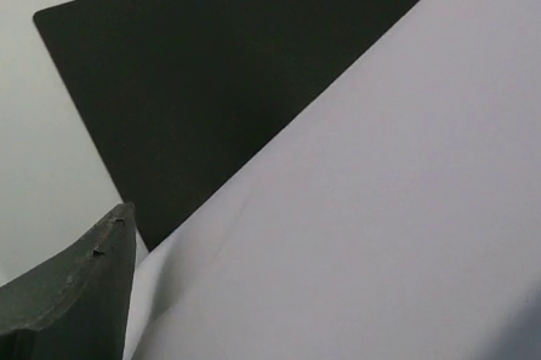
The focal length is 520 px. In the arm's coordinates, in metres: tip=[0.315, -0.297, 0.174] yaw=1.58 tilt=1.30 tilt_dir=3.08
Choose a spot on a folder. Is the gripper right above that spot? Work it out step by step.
Folder: pixel (216, 79)
Spot straight below the gripper: (131, 300)
Gap right in the image ≈ 0.051 m
Gap up in the image ≈ 0.150 m
Image right, in the arm's axes = (cos(yaw), sin(yaw)) = (cos(1.58), sin(1.58)) = (-0.009, 1.000)
Image up, in the arm's axes = (-sin(yaw), cos(yaw)) = (-1.000, -0.009)
Move = gap right × image right + gap up × image up = 0.051 × (-0.009, 1.000) + 0.150 × (-1.000, -0.009) = (-0.150, 0.050) m
New position = tip + move = (0.315, -0.297) + (-0.150, 0.050) = (0.165, -0.247) m
Length of the move = √((-0.150)² + 0.050²) = 0.158 m
Lined up (within 0.02 m)? 0.158 ≥ 0.02, so no
